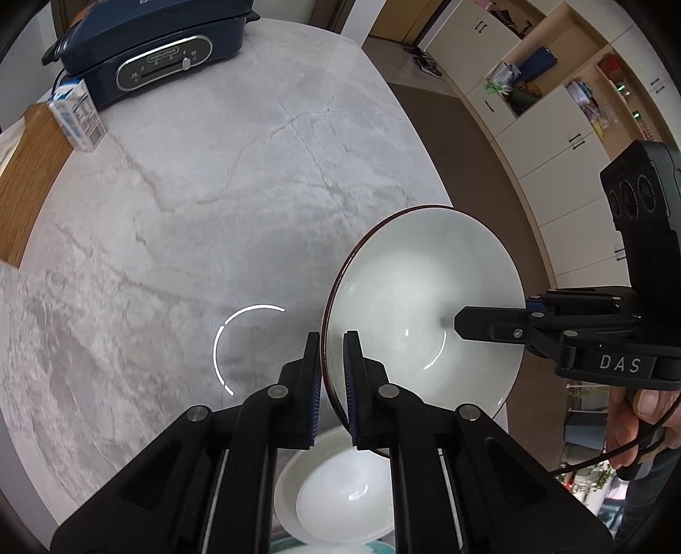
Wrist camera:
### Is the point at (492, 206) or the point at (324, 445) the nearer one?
point at (324, 445)

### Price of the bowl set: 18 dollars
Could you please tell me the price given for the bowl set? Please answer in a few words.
18 dollars

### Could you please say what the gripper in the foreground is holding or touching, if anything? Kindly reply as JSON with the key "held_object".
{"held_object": "white bowl with a dark brown rim"}

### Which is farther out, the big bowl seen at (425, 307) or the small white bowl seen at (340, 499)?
small white bowl

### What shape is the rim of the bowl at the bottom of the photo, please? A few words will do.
Round, like a circle

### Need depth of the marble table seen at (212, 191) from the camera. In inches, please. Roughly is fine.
12

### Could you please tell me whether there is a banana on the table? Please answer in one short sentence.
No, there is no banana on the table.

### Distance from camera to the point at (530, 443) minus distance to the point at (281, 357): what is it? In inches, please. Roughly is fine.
42

